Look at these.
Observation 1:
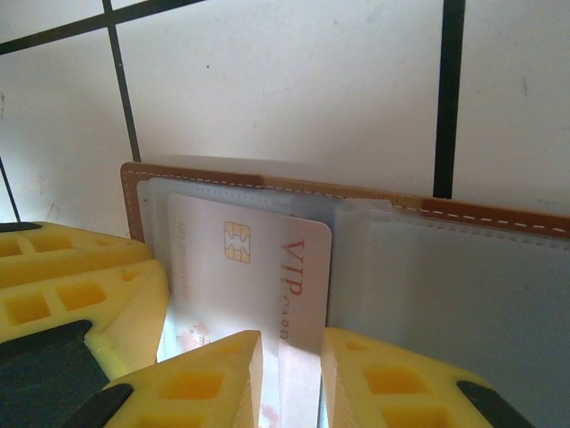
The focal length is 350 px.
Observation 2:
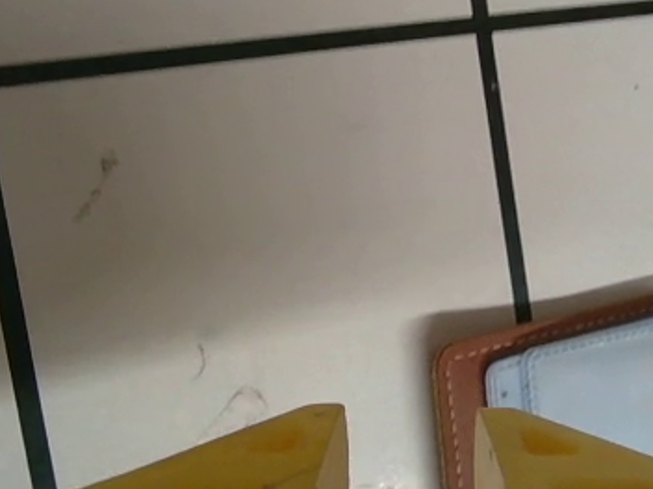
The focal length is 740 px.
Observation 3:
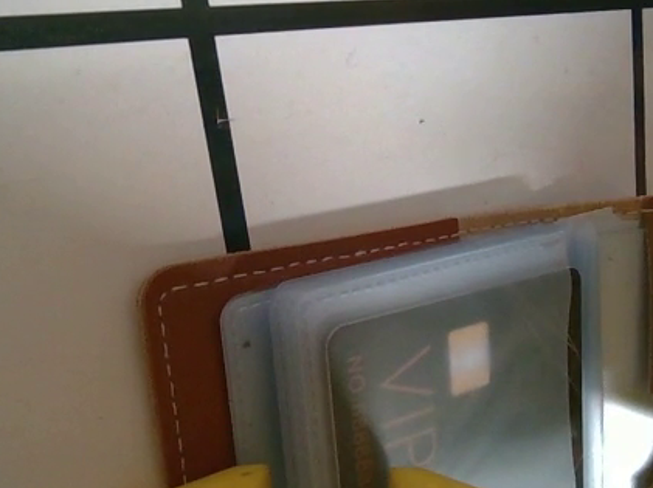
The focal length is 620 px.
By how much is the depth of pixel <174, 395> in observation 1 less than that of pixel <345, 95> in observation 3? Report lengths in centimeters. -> 3.1 cm.
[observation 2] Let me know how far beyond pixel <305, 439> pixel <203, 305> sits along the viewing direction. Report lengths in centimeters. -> 6.3 cm.
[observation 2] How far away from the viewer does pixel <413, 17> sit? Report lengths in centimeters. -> 14.9 cm.
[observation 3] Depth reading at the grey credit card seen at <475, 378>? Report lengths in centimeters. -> 10.3 cm.
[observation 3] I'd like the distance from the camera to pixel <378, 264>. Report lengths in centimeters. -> 10.0 cm.
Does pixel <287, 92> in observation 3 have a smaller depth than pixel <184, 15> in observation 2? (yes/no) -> Yes.
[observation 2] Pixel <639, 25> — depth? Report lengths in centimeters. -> 16.1 cm.
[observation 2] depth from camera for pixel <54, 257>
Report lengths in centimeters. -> 13.9 cm.
